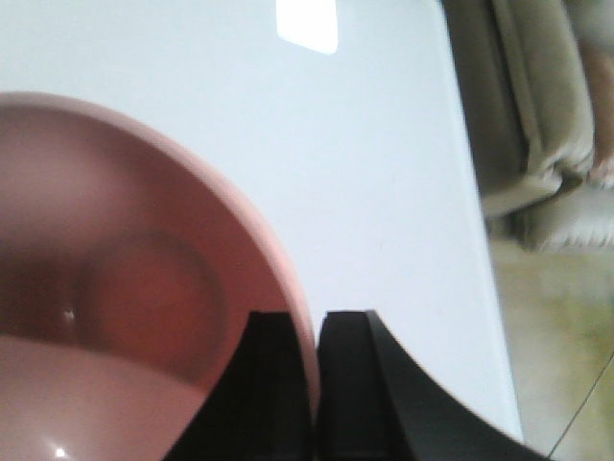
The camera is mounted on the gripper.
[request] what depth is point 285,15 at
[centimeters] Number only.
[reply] 52.5
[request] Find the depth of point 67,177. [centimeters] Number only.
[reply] 14.5
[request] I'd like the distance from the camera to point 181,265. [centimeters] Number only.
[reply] 16.6
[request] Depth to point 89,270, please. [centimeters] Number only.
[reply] 16.7
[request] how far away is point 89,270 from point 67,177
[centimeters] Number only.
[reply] 3.7
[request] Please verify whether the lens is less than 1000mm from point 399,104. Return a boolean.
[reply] True
